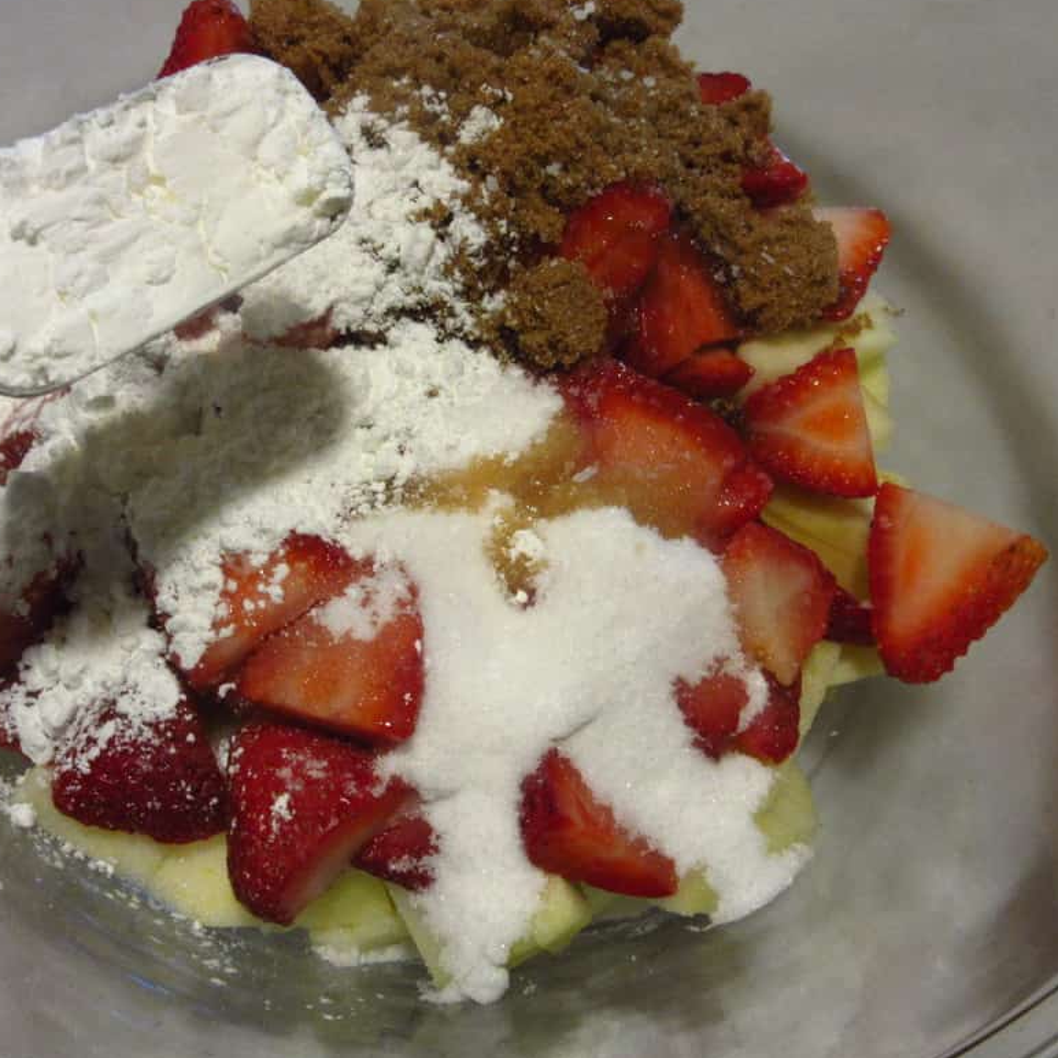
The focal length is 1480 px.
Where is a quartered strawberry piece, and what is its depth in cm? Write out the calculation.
Position in the image: (299, 813)
Edge pixels: (262, 917), (328, 735)
Apparent span = √((328 − 262)² + (917 − 735)²) = 194 px
True span ≈ 2.7 cm
Distance from the camera = focal length × true span ÷ apparent span = 1480 × 2.7 ÷ 194 = 20.6 cm
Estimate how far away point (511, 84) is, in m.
0.223
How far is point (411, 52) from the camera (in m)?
0.230
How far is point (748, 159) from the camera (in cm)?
23.4
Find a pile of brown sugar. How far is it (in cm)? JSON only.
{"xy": [559, 133], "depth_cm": 21.7}
